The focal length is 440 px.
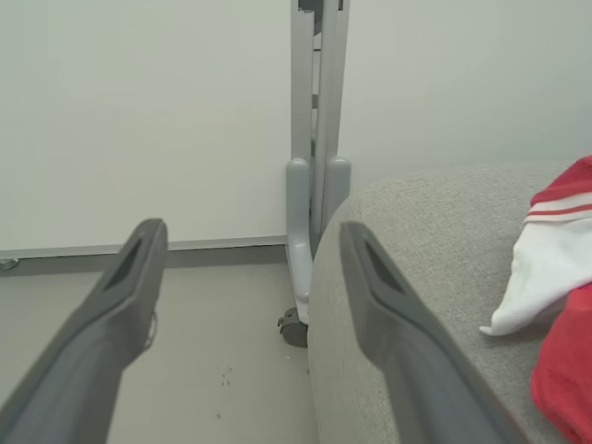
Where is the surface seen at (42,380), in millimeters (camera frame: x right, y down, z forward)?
(-39, 25, 64)

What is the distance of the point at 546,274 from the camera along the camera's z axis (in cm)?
26.3

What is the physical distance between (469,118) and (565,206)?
48.0 cm

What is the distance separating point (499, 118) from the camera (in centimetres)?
73.7

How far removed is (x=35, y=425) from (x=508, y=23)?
75.4cm

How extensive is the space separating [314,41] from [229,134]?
0.193 m

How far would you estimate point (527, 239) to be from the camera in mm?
293

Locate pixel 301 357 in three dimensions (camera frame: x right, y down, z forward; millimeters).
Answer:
(6, 208, 687)

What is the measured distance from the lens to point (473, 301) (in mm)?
311

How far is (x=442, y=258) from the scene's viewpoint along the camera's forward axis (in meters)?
0.350

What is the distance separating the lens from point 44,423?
5.8 cm

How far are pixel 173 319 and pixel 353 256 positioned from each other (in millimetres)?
700

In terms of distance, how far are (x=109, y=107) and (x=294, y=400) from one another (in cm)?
51.7

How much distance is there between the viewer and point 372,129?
72.0 centimetres

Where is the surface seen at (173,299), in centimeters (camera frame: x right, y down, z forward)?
(-22.3, 14.2, 78.0)

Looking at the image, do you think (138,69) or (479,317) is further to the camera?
(138,69)

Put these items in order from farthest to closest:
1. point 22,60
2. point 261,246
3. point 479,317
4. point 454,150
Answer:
point 261,246 → point 454,150 → point 22,60 → point 479,317

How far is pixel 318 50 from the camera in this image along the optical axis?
0.653 m

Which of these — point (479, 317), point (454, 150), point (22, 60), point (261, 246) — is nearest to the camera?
point (479, 317)

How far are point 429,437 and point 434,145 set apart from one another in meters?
0.732

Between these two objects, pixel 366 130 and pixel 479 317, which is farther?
pixel 366 130

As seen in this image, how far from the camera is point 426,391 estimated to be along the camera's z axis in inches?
2.79

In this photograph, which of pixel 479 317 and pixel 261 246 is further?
pixel 261 246
